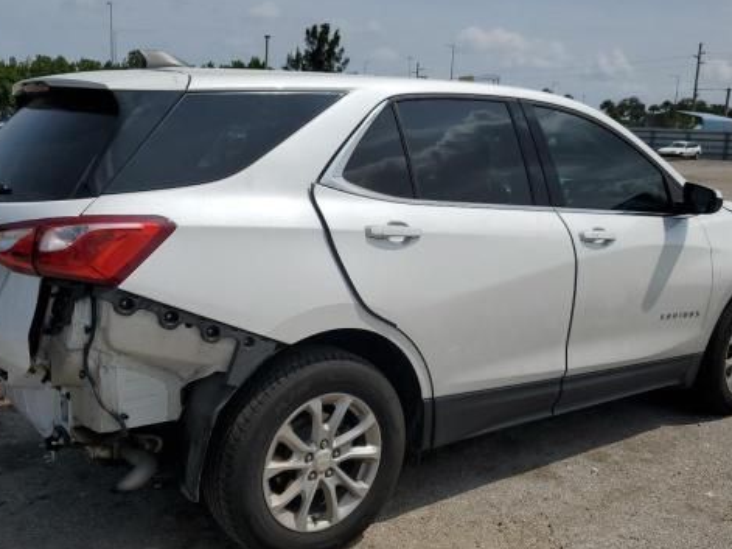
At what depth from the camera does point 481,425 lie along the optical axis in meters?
3.56

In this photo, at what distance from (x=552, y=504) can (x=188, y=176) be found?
2121 mm

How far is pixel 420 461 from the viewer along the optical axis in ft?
13.0

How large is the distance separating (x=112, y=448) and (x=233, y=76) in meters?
1.41

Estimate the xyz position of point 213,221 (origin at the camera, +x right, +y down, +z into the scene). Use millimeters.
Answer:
(-501, -174, 2767)

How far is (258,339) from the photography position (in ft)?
9.34

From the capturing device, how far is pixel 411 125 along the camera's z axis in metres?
3.40

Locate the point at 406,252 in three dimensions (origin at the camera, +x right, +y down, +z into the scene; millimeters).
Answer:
(153, -82, 3165)

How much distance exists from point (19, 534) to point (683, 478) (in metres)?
2.96

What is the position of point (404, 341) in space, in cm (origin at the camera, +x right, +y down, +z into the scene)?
(15, 26, 320)

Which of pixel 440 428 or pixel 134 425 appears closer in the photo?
pixel 134 425

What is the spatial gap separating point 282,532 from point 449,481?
1.13 meters

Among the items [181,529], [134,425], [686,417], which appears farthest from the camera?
[686,417]

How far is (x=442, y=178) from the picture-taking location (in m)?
3.42

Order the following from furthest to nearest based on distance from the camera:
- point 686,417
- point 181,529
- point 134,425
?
point 686,417
point 181,529
point 134,425

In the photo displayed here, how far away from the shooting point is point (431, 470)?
4.00m

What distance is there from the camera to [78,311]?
8.76 feet

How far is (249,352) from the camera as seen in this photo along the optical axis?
2843 millimetres

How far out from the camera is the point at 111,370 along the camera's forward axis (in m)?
2.70

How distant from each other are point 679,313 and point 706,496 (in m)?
0.98

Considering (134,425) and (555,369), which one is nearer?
(134,425)

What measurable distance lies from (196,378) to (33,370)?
0.53m
